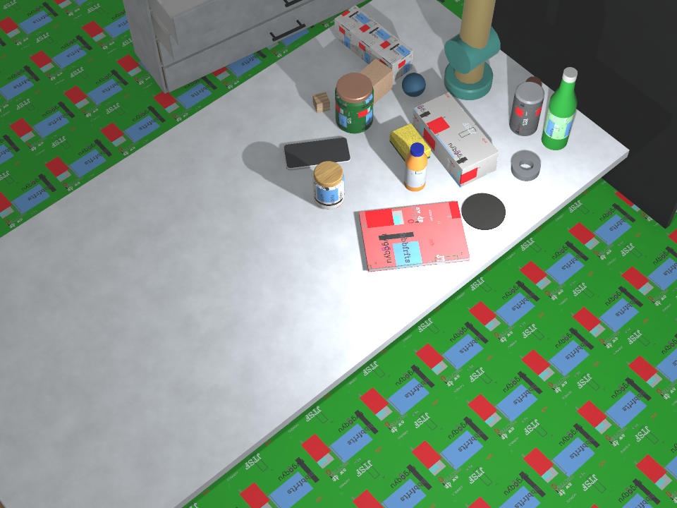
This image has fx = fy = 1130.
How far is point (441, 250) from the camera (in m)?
2.427
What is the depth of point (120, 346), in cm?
232.2
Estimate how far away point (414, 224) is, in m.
2.464
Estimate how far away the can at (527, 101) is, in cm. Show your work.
Physical span ≈ 13.0 cm
Endpoints: (521, 136), (531, 81)
Span in pixels = √((531 - 521)² + (136 - 81)²) = 56 px
Depth = focal length · physical span / span in pixels = 1130 · 13.0 / 56 = 262.3 cm
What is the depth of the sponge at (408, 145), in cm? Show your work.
Physical span ≈ 6.5 cm
Endpoints: (398, 153), (421, 136)
Span in pixels = √((421 - 398)² + (153 - 136)²) = 29 px
Depth = focal length · physical span / span in pixels = 1130 · 6.5 / 29 = 253.3 cm
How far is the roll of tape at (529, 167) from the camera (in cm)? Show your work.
Physical span ≈ 6.5 cm
Endpoints: (511, 167), (540, 167)
Span in pixels = 540 - 511 = 29 px
Depth = focal length · physical span / span in pixels = 1130 · 6.5 / 29 = 253.3 cm
